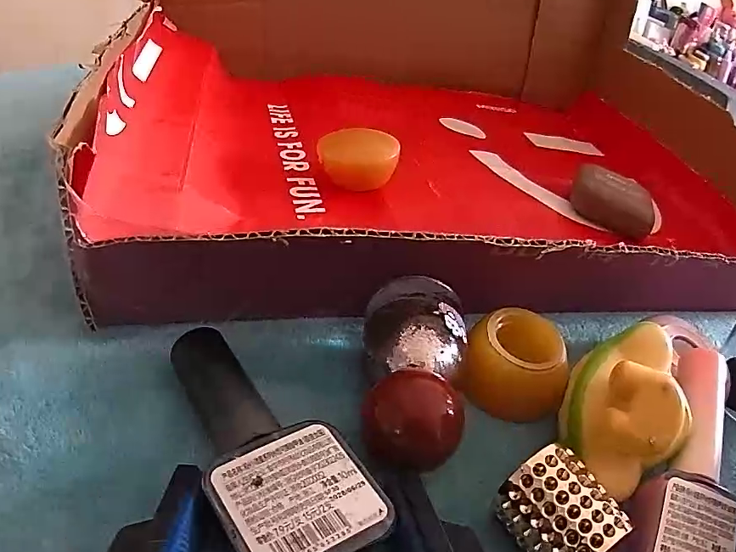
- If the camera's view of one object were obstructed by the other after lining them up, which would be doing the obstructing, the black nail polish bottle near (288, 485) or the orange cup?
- The black nail polish bottle.
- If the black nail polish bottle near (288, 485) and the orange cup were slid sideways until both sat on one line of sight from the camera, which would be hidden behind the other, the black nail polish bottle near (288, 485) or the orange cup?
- The orange cup.
